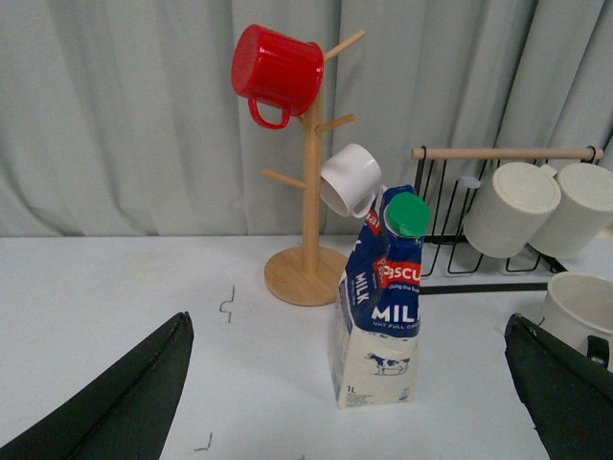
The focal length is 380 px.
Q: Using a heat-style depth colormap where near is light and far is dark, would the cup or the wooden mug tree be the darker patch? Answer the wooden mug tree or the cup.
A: The wooden mug tree.
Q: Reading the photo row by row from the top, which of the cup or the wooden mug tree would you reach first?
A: The cup.
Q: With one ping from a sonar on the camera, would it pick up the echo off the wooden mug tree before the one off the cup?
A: No.
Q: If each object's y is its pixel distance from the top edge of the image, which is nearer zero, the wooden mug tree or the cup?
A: The cup.
